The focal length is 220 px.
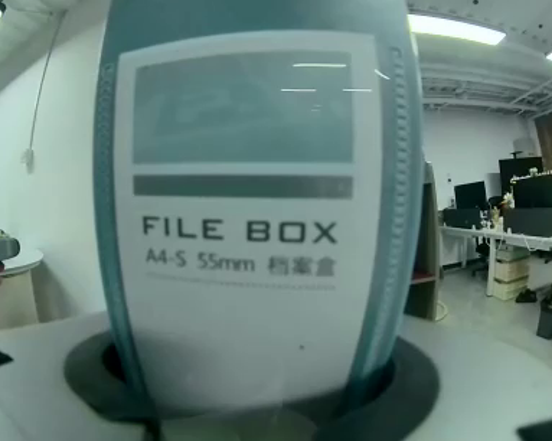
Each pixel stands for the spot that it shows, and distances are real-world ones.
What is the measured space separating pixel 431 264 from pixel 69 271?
1.500 metres

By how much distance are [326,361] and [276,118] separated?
0.062 meters

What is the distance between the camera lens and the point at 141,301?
0.053 meters

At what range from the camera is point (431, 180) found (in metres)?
0.551

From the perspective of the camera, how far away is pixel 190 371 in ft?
0.191

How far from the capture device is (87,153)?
2.511 ft

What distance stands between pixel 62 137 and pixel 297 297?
1395 mm

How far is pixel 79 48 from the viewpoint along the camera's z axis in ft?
2.381

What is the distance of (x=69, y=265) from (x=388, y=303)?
4.290ft

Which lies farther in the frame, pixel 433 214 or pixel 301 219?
pixel 433 214

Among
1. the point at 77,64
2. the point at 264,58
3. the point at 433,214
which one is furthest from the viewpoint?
the point at 77,64

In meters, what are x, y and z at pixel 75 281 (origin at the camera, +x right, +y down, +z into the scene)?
(-0.974, 0.339, 0.810)

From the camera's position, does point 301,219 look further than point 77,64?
No

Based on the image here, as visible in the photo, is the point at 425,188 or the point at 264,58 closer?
the point at 264,58

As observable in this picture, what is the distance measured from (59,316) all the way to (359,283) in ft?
5.022

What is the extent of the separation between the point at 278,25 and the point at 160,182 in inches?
1.70

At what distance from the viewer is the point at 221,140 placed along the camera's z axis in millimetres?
41

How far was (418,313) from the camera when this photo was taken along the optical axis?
626mm

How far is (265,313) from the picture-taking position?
5.1cm

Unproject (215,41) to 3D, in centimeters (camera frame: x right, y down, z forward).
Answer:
(-1.2, -3.8, 3.6)

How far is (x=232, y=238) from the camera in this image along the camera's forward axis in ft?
0.152

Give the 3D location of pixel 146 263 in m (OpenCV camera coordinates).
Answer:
(-0.032, 0.012, 0.049)

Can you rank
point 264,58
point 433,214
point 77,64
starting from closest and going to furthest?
point 264,58
point 433,214
point 77,64
